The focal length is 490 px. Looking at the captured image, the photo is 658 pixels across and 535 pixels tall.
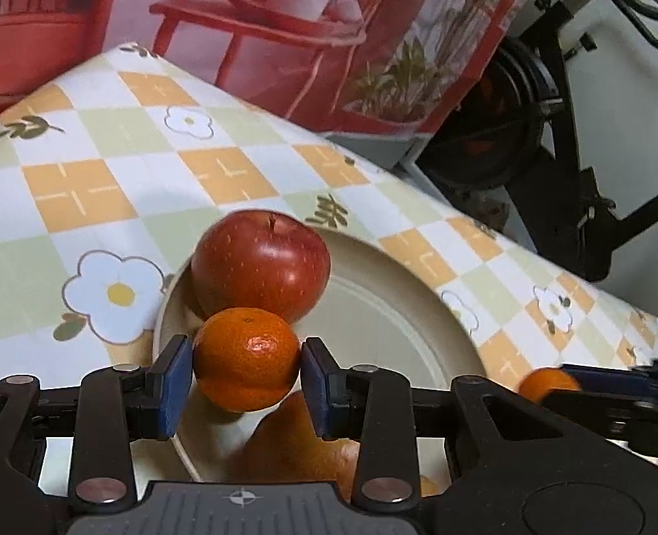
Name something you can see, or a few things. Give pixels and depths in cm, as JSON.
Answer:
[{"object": "small orange mandarin", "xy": [246, 357], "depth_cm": 14.5}, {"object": "brownish apple", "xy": [292, 447], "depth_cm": 16.2}, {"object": "red apple", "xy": [262, 264], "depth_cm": 20.2}, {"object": "exercise bike", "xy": [568, 151], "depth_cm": 120.8}, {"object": "beige plate", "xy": [390, 306], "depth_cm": 30.4}]

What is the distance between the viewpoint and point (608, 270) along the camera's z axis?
48.16 inches

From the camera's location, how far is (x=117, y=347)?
0.205 meters

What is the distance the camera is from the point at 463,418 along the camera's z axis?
0.086m

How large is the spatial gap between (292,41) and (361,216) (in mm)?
523

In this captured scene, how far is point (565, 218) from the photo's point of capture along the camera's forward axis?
1234 mm

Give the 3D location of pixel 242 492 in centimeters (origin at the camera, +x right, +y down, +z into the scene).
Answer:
(-1.1, 3.2, 6.2)

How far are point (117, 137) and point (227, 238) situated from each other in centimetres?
15.4

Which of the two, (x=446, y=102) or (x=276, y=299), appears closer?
(x=276, y=299)

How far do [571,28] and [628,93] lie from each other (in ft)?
1.049

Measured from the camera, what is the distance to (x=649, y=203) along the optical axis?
1065 millimetres

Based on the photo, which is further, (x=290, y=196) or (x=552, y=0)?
(x=552, y=0)

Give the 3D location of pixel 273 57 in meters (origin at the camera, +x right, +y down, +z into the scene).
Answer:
(-0.086, -0.357, 0.772)

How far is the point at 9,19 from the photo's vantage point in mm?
421

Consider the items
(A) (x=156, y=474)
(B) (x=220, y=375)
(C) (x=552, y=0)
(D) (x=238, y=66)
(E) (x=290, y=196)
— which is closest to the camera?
(B) (x=220, y=375)

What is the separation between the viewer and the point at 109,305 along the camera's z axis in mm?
217

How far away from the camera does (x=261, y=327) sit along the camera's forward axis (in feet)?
0.497

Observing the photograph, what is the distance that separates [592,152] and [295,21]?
3.714 feet
